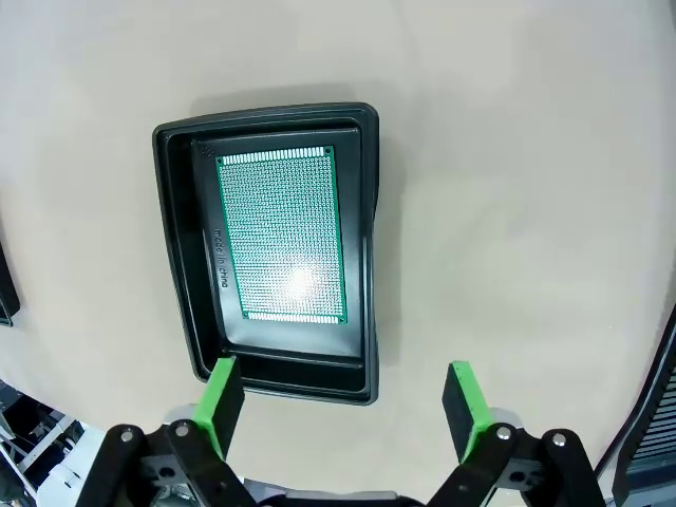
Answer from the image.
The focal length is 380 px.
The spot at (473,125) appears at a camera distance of 7.7 inches.
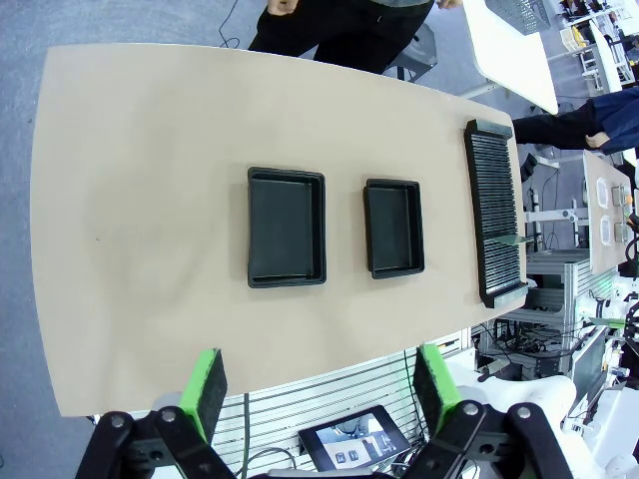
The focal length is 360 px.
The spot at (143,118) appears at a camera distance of 19.3 inches.
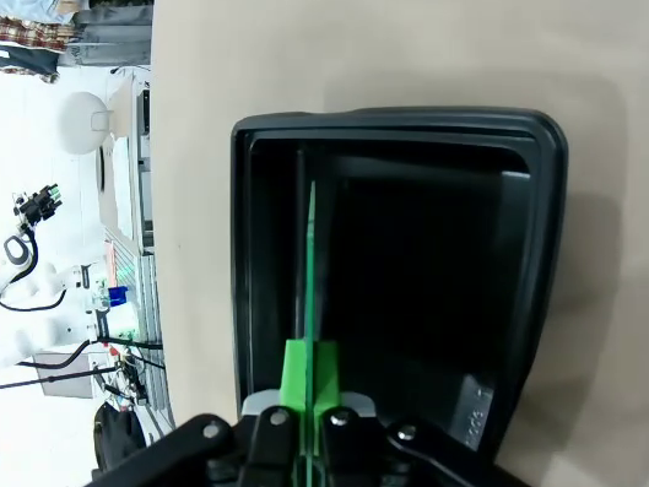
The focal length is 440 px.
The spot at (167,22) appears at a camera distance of 15.9 inches.
